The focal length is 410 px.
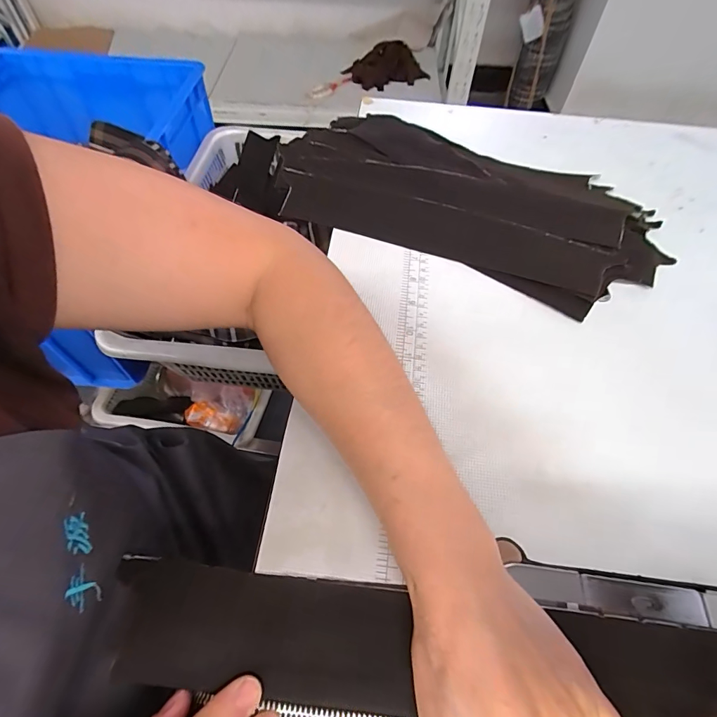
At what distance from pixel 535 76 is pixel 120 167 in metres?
2.092

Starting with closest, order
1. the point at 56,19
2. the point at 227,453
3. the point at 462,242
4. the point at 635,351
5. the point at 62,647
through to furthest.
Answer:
the point at 62,647
the point at 635,351
the point at 462,242
the point at 227,453
the point at 56,19

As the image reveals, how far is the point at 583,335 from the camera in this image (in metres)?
0.309

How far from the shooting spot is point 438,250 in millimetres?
351

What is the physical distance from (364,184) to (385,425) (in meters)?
0.269

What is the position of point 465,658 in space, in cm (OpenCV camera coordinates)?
(4.6, 12.8, 17.4)

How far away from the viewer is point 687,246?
1.238 ft

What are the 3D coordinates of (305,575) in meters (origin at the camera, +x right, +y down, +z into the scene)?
(-0.029, 0.118, 0.221)

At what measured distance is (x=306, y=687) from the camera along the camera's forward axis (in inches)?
7.58

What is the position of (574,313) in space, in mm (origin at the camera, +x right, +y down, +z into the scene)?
(171, -36, 322)

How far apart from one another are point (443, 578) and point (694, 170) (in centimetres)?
51.1

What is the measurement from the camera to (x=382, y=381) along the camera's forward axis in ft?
0.700

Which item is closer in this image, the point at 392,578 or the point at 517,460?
the point at 392,578

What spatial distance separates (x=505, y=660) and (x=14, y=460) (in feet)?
0.700

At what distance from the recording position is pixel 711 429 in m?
0.281

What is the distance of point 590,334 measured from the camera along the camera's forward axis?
0.310 m

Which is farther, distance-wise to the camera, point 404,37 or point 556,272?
point 404,37

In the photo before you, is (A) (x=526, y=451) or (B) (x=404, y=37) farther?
(B) (x=404, y=37)

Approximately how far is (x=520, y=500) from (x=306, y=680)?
15.0 cm

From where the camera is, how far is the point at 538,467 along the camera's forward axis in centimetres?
25.6

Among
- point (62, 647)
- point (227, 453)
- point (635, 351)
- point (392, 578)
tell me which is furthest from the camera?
point (227, 453)

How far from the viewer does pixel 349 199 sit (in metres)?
0.384

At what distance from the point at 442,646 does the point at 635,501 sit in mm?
153
